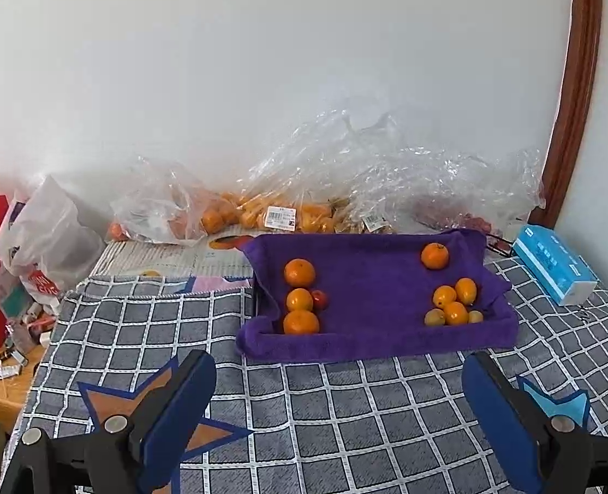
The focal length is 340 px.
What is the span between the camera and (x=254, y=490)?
0.224 meters

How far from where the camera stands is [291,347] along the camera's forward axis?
339 millimetres

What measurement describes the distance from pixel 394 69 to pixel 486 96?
210 millimetres

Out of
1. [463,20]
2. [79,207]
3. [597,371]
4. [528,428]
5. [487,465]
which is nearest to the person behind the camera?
[528,428]

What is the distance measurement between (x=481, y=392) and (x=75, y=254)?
68.2 centimetres

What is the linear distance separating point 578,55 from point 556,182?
326mm

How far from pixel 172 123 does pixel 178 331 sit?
0.392 meters

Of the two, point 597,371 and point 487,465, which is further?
point 597,371

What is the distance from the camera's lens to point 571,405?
0.266 meters

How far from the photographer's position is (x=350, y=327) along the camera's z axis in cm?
39.4

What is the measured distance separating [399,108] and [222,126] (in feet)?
1.086

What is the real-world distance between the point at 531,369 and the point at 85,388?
20.63 inches

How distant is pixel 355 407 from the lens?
0.997 ft

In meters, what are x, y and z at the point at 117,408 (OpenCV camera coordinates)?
(-0.197, 0.161, 0.278)

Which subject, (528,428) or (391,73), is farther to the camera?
(391,73)

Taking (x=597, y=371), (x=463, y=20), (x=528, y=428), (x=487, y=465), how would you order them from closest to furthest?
(x=528, y=428) → (x=487, y=465) → (x=597, y=371) → (x=463, y=20)

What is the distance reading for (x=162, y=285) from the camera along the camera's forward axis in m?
0.451

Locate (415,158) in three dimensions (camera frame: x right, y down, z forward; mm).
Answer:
(175, -143, 501)

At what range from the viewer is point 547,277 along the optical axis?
17.33 inches

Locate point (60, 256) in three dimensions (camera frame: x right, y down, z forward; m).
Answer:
(-0.464, 0.011, 0.515)

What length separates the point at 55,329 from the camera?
356 millimetres

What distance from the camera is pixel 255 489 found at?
0.225m

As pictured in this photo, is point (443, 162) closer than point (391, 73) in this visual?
Yes
